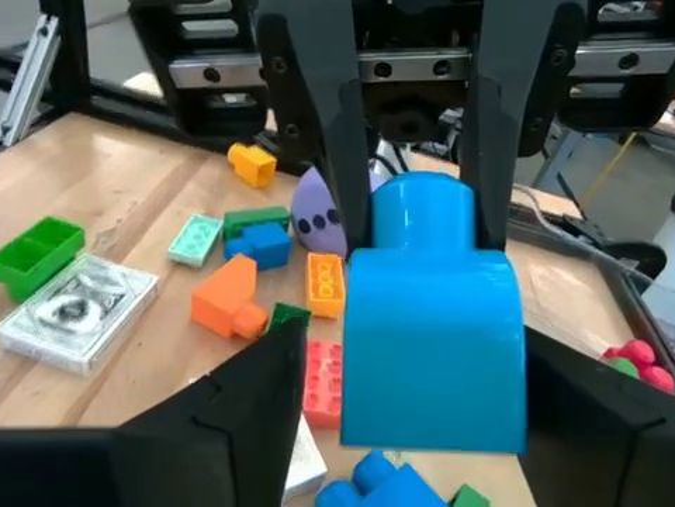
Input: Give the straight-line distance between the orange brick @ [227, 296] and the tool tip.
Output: 0.270 metres.
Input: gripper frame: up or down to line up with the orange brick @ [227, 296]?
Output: Down.
